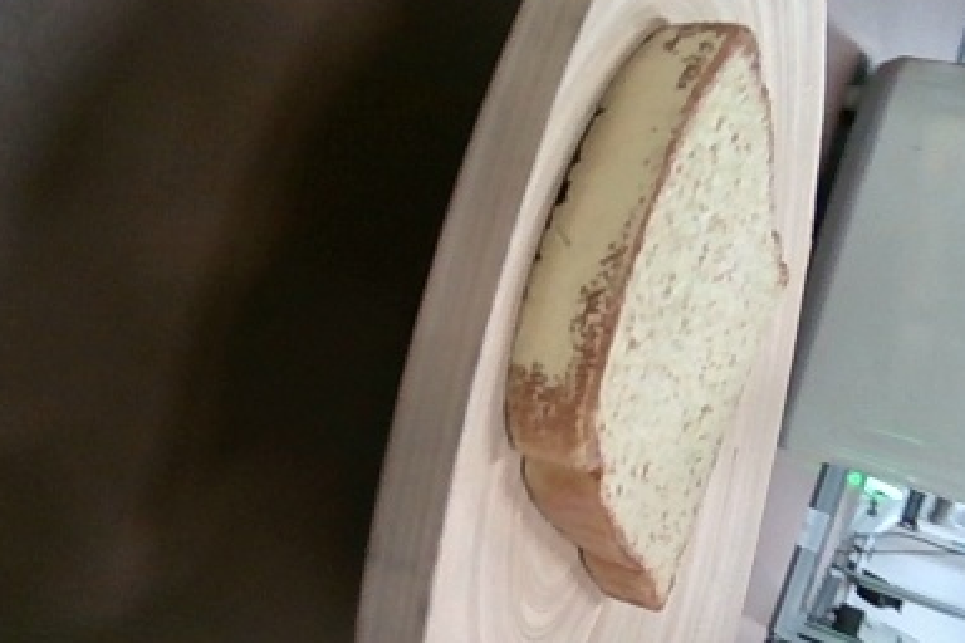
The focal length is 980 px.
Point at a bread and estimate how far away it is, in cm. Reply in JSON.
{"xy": [654, 282], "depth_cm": 15.3}
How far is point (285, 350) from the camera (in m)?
0.163
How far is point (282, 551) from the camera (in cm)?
18.1
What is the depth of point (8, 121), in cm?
10.5
